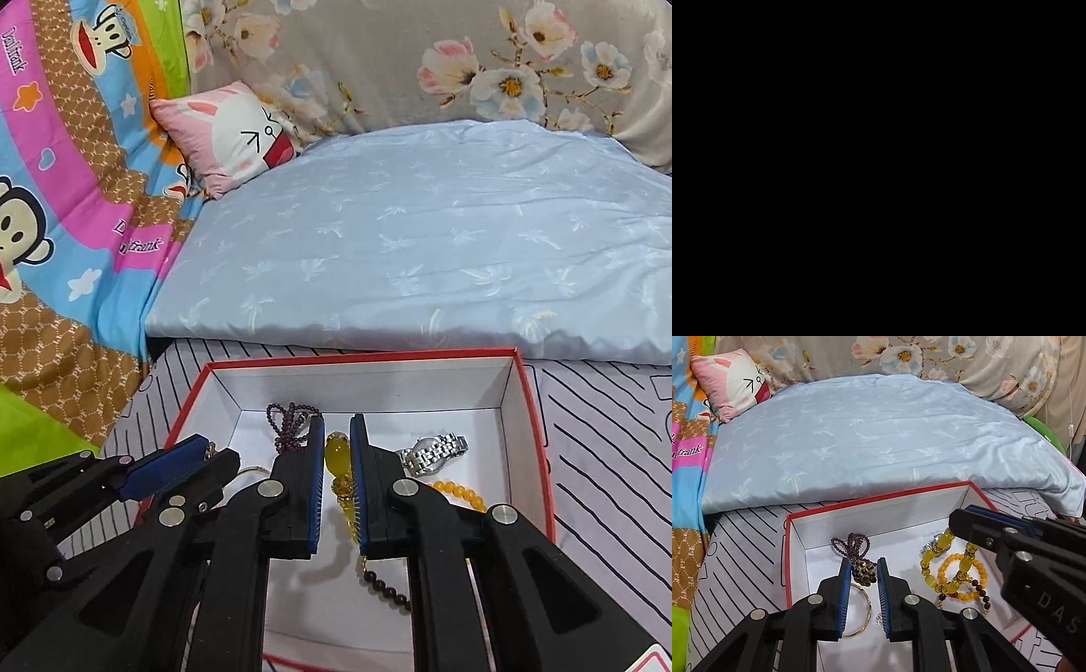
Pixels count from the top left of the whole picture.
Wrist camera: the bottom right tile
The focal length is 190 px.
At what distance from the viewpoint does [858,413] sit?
46.2cm

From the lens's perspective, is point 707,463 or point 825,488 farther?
point 707,463

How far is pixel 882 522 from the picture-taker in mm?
227

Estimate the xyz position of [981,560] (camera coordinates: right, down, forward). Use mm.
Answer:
(135, 71, 216)

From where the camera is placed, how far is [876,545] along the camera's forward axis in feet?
0.749

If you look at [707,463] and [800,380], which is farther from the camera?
[800,380]

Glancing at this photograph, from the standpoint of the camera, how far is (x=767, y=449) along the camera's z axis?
32.2cm

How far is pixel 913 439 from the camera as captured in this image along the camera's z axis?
1.181 feet

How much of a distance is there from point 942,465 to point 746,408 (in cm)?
73.5

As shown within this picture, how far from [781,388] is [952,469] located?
0.914 m

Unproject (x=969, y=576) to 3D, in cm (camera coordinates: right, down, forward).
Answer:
(11.1, 8.5, 19.9)

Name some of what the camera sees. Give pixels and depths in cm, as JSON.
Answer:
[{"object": "small silver screw", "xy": [990, 541], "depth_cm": 8.7}, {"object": "red-edged white cardboard box", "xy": [925, 504], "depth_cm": 23.0}]

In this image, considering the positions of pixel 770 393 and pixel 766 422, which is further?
pixel 770 393

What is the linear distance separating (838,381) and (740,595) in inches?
35.95

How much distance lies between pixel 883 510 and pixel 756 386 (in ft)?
2.646

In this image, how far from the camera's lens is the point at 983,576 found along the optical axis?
195mm

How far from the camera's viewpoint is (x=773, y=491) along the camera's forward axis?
0.795 feet

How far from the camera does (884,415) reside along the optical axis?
46.1cm
